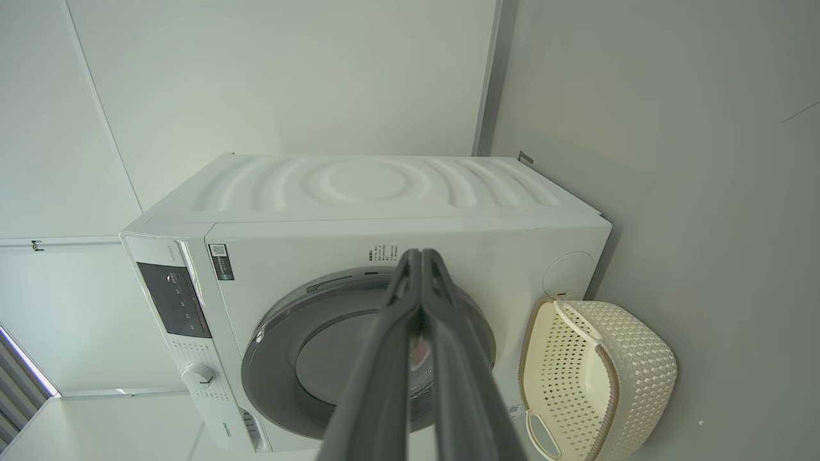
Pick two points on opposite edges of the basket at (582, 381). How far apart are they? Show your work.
Real size ≈ 25.7 cm
Endpoints: (519, 376), (671, 389)
Size in the image = √((671 − 519)² + (389 − 376)²) = 153 px
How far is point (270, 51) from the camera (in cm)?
80.1
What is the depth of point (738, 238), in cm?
35.0
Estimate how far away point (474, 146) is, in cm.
97.3
